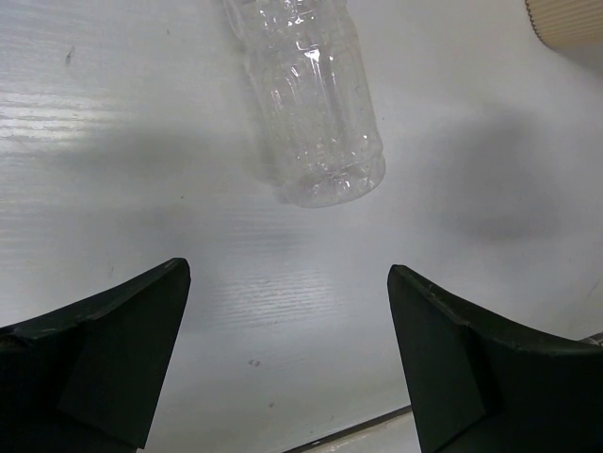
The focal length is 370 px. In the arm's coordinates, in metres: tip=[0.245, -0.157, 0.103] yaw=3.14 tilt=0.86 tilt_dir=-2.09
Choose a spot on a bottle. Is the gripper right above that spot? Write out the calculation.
Bottle: pixel (304, 66)
Spot straight below the gripper: (218, 235)
Error right in the image: about 0.049 m
Error up in the image: about 0.101 m
Image right, in the arm's axes = (cos(yaw), sin(yaw)) = (cos(3.14), sin(3.14)) = (-1.000, 0.002)
Image up, in the arm's axes = (-sin(yaw), cos(yaw)) = (-0.002, -1.000)
Move = error right * image right + error up * image up = 0.049 * (-1.000, 0.002) + 0.101 * (-0.002, -1.000) = (-0.049, -0.101) m
Goal = tip + move = (0.245, -0.157) + (-0.049, -0.101) = (0.196, -0.258) m
Distance to move = sqrt((-0.049)^2 + (-0.101)^2) = 0.112 m
Lined up (within 0.02 m)? 0.112 >= 0.02, so no
